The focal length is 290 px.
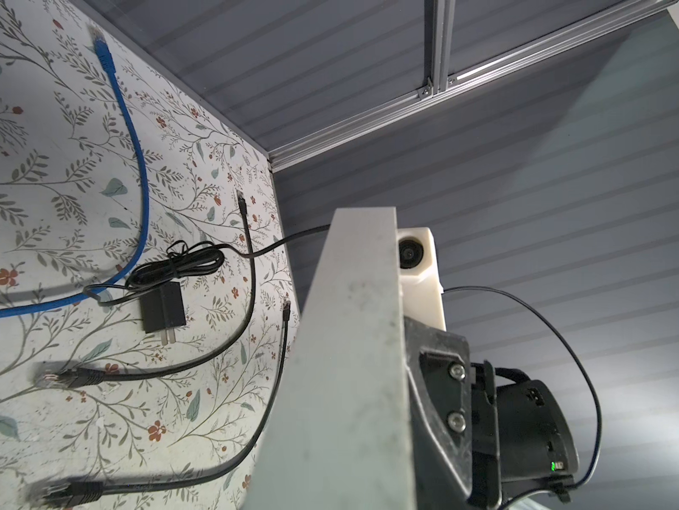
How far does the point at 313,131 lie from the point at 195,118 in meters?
0.324

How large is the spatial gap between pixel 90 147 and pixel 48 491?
0.292 m

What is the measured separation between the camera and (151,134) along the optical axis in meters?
0.400

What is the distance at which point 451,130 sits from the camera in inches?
26.72

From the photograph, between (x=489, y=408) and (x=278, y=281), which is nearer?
(x=489, y=408)

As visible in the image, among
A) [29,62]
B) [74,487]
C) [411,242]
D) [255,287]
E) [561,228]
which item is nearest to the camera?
[411,242]

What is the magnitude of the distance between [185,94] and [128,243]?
29.2 centimetres

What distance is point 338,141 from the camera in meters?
0.757

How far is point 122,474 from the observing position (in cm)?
26.4

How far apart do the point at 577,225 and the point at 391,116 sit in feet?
1.566

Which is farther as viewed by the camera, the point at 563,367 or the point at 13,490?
the point at 563,367

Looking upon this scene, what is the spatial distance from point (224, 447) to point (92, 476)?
0.505ft

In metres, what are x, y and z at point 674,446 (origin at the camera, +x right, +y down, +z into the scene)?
(0.629, 0.334, 0.508)

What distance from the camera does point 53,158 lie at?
0.280 meters

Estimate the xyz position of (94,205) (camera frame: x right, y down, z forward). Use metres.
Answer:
(-0.251, -0.048, 0.304)

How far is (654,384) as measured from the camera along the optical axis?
0.524m

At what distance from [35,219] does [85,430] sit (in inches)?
6.80

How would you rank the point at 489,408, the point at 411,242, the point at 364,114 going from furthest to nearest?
1. the point at 364,114
2. the point at 411,242
3. the point at 489,408

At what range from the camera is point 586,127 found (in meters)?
0.594

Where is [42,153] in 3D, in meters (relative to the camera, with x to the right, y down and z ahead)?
(-0.272, -0.087, 0.273)

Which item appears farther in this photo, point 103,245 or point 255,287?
point 255,287

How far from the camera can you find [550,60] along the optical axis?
627mm

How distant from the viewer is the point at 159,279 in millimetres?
324
